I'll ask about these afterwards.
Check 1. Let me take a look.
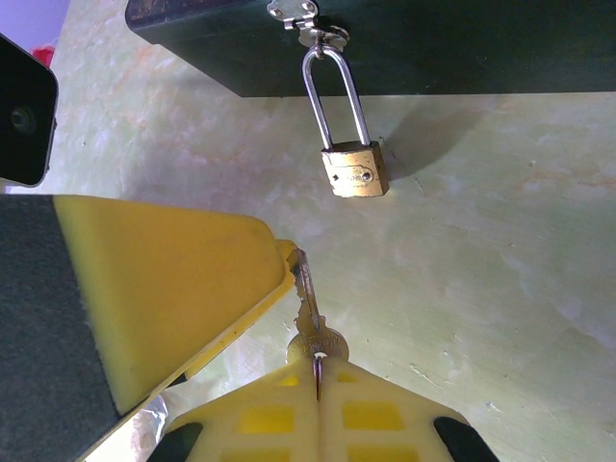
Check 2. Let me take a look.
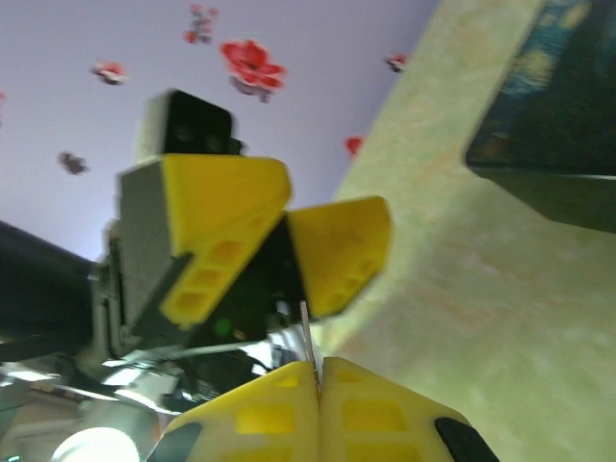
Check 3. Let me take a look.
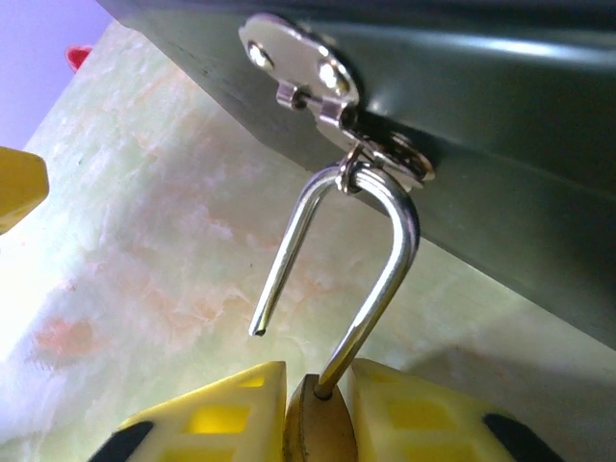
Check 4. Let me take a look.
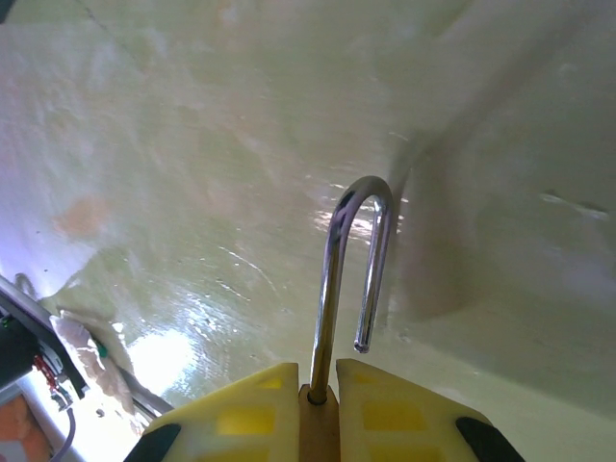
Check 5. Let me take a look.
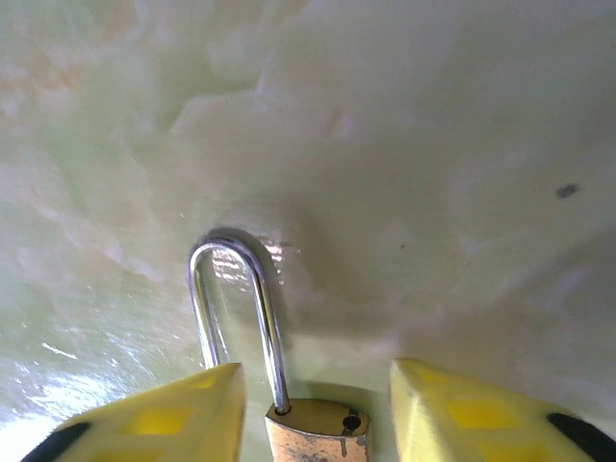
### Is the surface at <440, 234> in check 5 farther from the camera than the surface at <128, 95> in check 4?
No.

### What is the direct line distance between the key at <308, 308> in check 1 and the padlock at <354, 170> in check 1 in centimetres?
About 9.7 cm.

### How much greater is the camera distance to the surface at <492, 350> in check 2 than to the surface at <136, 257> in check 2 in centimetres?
About 14.6 cm.

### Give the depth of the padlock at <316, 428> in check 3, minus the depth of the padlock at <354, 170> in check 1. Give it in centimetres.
-10.5 cm.

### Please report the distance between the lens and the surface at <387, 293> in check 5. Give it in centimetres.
About 9.2 cm.

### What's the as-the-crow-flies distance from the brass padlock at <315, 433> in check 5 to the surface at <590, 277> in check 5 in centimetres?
About 7.7 cm.

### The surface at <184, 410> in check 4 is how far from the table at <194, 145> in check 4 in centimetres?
About 8.4 cm.

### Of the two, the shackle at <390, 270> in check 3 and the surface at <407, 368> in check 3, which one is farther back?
The surface at <407, 368> in check 3.

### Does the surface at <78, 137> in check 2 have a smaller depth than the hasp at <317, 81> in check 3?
No.

